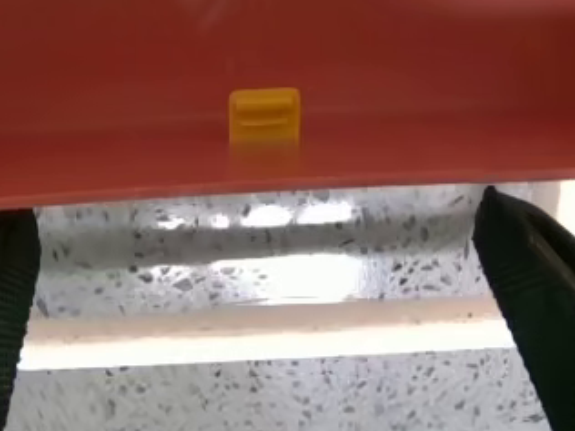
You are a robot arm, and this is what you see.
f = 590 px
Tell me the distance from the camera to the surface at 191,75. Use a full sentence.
From the viewpoint of this photo, the surface at 191,75 is 0.155m away.

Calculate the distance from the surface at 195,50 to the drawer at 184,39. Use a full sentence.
The distance separating the surface at 195,50 and the drawer at 184,39 is roughly 0.004m.

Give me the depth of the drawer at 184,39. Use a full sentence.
The range from the camera to the drawer at 184,39 is 0.152m.

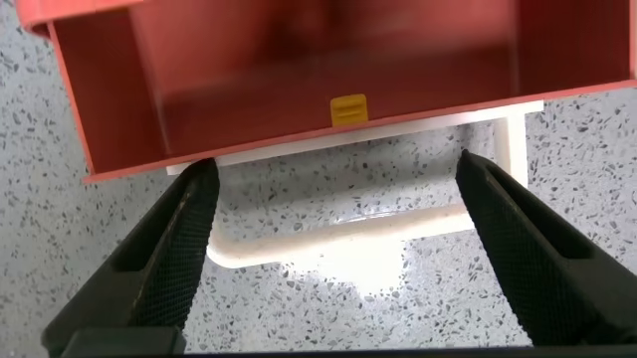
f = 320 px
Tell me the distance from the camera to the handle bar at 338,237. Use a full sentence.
From the viewpoint of this photo, the handle bar at 338,237 is 0.152m away.

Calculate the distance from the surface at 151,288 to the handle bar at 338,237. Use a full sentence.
The distance separating the surface at 151,288 and the handle bar at 338,237 is roughly 0.096m.

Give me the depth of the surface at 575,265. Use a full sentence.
The range from the camera to the surface at 575,265 is 0.068m.

